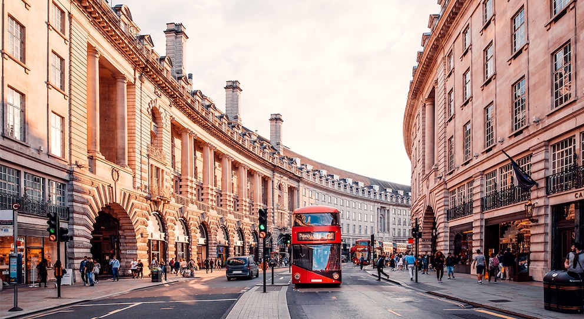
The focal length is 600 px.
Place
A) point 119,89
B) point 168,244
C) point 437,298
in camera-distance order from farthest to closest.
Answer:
point 168,244, point 119,89, point 437,298

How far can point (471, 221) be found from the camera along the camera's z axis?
3672 cm

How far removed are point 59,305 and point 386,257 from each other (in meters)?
56.9

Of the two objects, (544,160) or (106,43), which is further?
(106,43)

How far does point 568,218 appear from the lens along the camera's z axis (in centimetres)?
2377

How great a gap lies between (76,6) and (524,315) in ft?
103

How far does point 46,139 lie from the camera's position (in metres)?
32.1

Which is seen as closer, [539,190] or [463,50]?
[539,190]

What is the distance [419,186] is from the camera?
62.3 meters

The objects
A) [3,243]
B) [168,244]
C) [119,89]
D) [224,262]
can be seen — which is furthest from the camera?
[224,262]

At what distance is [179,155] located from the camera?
202 ft

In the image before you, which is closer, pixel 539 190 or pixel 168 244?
pixel 539 190

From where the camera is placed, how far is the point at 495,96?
32.0 m

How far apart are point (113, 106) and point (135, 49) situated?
4.59m

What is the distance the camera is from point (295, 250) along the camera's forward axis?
28.5 metres

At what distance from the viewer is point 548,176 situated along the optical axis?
2514cm

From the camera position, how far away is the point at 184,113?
2354 inches

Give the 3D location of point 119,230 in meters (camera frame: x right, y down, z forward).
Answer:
(-12.79, 5.29, 44.50)

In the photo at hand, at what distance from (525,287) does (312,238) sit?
949 centimetres

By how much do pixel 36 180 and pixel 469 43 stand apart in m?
26.5

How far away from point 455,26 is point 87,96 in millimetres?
25169

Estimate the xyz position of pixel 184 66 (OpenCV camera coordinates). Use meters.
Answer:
(-11.21, -9.71, 62.53)

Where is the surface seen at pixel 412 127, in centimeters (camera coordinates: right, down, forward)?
(1443, -386, 7150)
